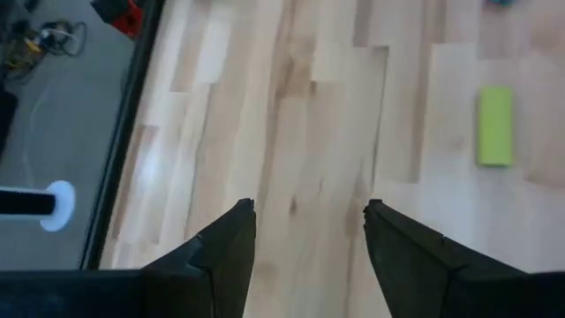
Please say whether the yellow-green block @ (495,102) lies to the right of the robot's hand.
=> yes
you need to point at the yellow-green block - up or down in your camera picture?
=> Move the hand up.
